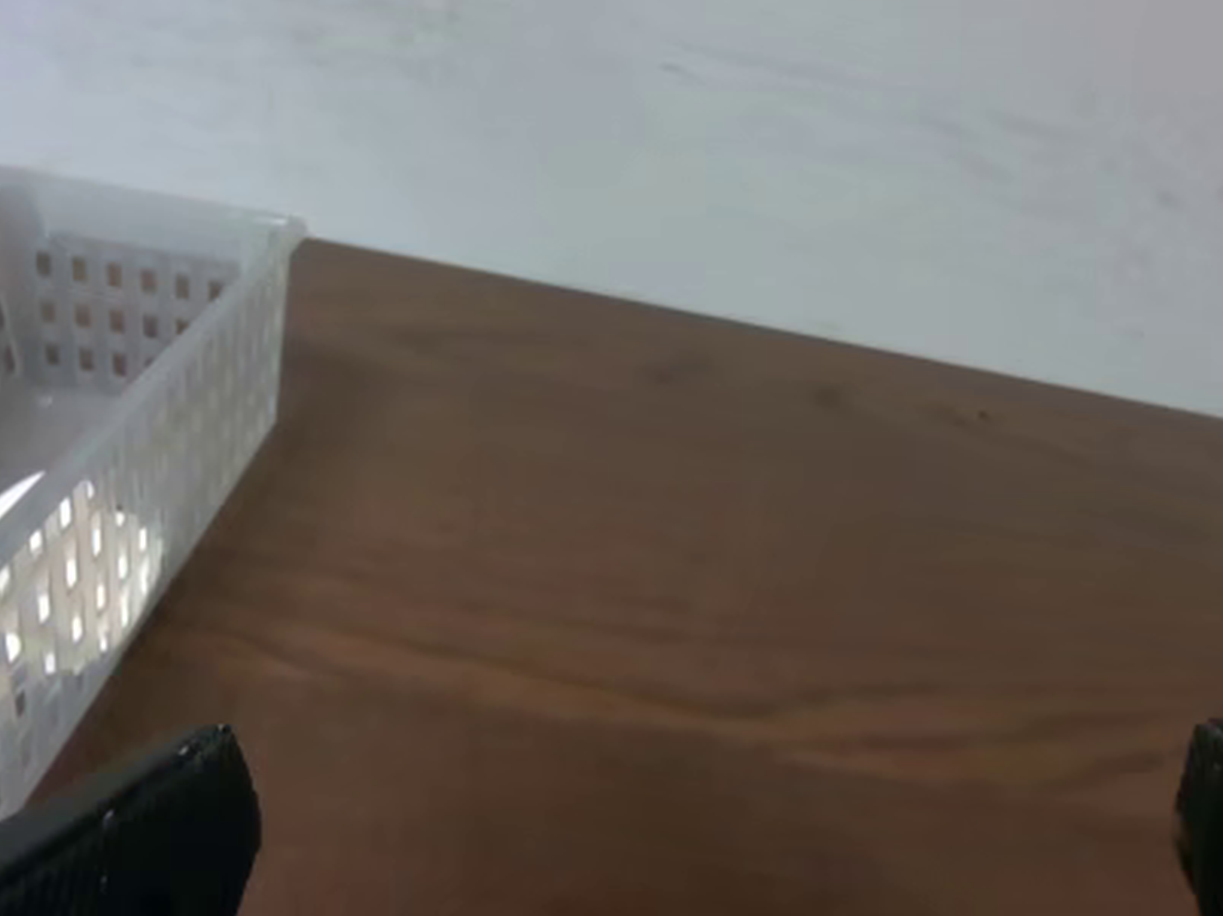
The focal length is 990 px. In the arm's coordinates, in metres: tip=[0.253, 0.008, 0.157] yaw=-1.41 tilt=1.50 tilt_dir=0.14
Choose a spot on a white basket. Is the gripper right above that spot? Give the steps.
White basket: pixel (31, 333)
Going straight down, the gripper lands: below the image
Error right in the image ≈ -0.256 m
Error up in the image ≈ 0.306 m
Image right, in the arm's axes = (cos(yaw), sin(yaw)) = (cos(-1.41), sin(-1.41)) = (0.160, -0.987)
Image up, in the arm's axes = (-sin(yaw), cos(yaw)) = (0.987, 0.160)
Move = error right × image right + error up × image up = -0.256 × (0.160, -0.987) + 0.306 × (0.987, 0.160) = (0.261, 0.302) m
New position = tip + move = (0.253, 0.008) + (0.261, 0.302) = (0.514, 0.310) m
Length of the move = √(0.261² + 0.302²) = 0.399 m
Lined up (within 0.02 m)? 0.399 ≥ 0.02, so no
